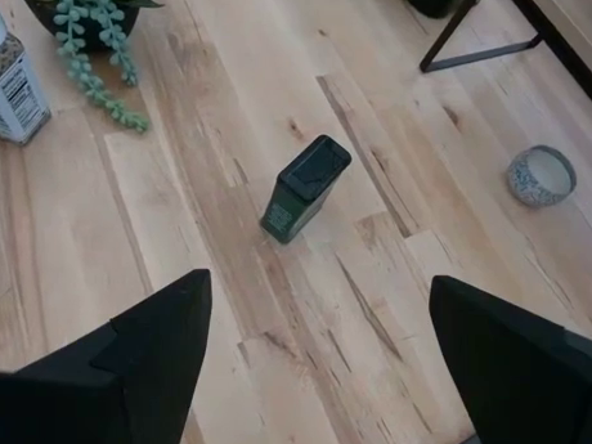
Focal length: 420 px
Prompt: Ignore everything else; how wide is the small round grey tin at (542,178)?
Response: ~61 mm

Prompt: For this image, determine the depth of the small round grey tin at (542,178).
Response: ~410 mm

